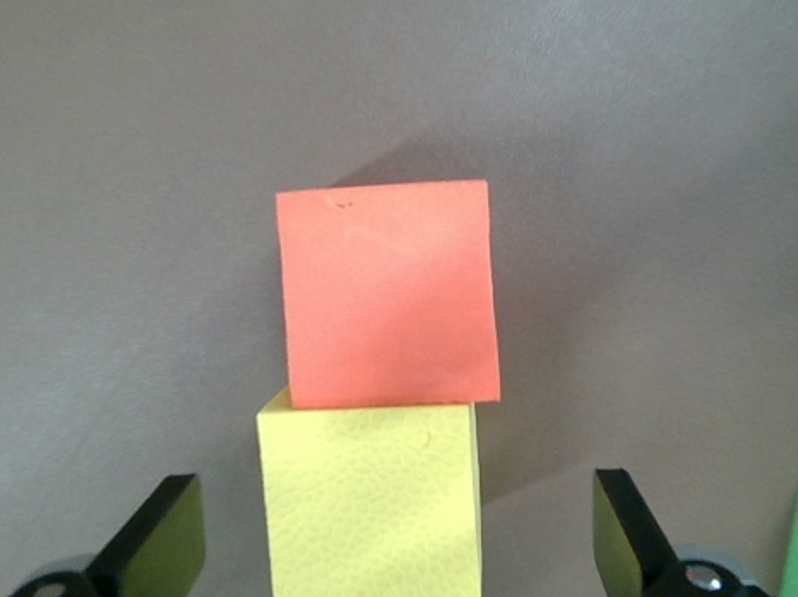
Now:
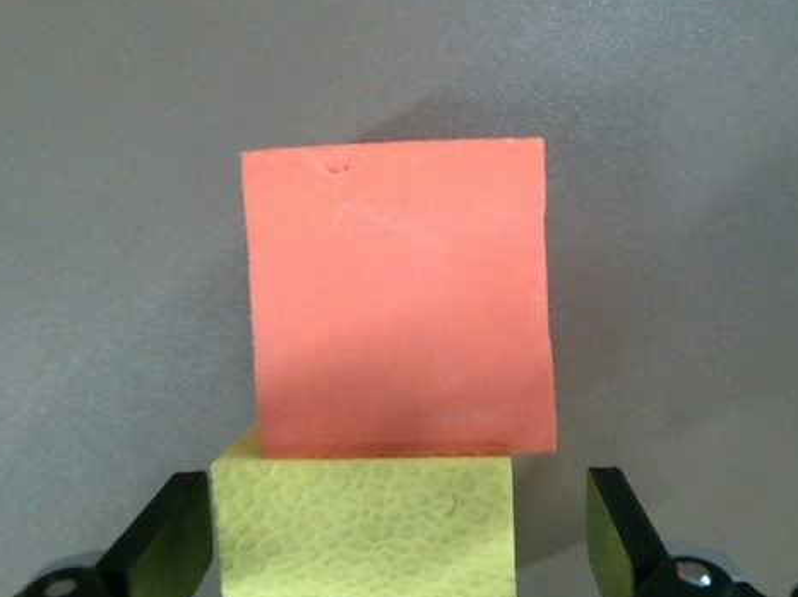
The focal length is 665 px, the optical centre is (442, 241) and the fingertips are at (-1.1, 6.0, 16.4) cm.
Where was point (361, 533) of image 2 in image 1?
[363, 461]
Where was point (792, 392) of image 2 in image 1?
[692, 361]
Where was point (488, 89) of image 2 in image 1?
[456, 133]
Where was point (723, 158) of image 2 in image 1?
[636, 184]
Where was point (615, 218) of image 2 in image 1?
[555, 230]
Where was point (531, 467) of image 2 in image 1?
[485, 410]
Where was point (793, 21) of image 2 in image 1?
[687, 79]
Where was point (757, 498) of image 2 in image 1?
[668, 444]
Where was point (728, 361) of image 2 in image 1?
[642, 338]
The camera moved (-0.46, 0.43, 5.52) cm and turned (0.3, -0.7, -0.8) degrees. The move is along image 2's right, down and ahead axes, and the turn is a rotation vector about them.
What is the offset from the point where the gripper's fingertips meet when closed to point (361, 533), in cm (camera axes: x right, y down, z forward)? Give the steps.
Same point in image 1: (363, 461)
Lens distortion: small
With the camera's turn undone = (363, 461) rotated by (-0.3, 0.7, 0.8) degrees = (368, 463)
Disparity in y = 463 - 533 = -70 px
Pixels from centre = 463 - 241 = 222 px
Depth = (focal length × move down - pixels from centre × move ahead) / disparity = (665 × 0.43 - 222 × 5.52) / (-70) = (285.95 - 1225.44) / (-70) = -939.49 / (-70) = 13.4 cm
Right of the camera = (x - centre x) × depth / focal length = (361 - 442) × 13.4 / 665 = -1.6 cm
Down from the camera = (y - centre y) × depth / focal length = (533 - 241) × 13.4 / 665 = 5.9 cm
From the fingertips = (right, down, depth) - fingertips = (-1.6, 5.9, 13.4) - (-1.1, 6.0, 16.4) = (-0.5, -0.1, -3.0) cm
Between the fingers? maybe
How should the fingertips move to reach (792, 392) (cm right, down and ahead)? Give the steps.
Same point in image 1: (692, 361)
Lens distortion: small
With the camera's turn undone = (692, 361) rotated by (-0.3, 0.7, 0.8) degrees = (700, 369)
Disparity in x = 700 - 792 = -92 px
Pixels from centre = 700 - 442 = 258 px
Depth = (focal length × move right - pixels from centre × move ahead) / disparity = (665 × (-0.46) - 258 × 5.52) / (-92) = (-305.9 - 1424.16) / (-92) = -1730.06 / (-92) = 18.8 cm
Right of the camera = (x - centre x) × depth / focal length = (792 - 442) × 18.8 / 665 = 9.9 cm
Down from the camera = (y - centre y) × depth / focal length = (392 - 241) × 18.8 / 665 = 4.3 cm
From the fingertips = (right, down, depth) - fingertips = (9.9, 4.3, 18.8) - (-1.1, 6.0, 16.4) = (11.0, -1.7, 2.4) cm
Between the fingers? no
